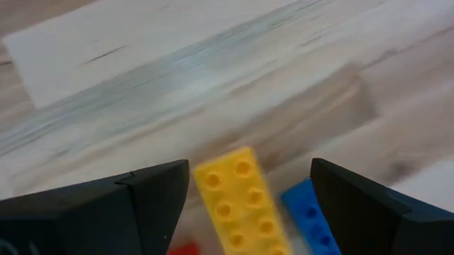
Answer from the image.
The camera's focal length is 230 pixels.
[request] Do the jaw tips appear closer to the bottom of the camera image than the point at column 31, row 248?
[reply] No.
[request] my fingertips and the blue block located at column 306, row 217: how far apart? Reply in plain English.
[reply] approx 5.6 centimetres
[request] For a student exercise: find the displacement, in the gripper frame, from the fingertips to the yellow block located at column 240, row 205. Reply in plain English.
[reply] The fingertips need to go 0.5 centimetres to the left, 2.2 centimetres down and 0.2 centimetres forward.
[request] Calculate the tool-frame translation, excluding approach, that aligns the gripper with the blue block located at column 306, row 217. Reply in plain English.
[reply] To center the blue block located at column 306, row 217 on the tool axis, the gripper moves 3.6 centimetres to the right and 4.1 centimetres down.
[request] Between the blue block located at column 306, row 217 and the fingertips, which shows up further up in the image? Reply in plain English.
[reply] The fingertips are further up in the image.
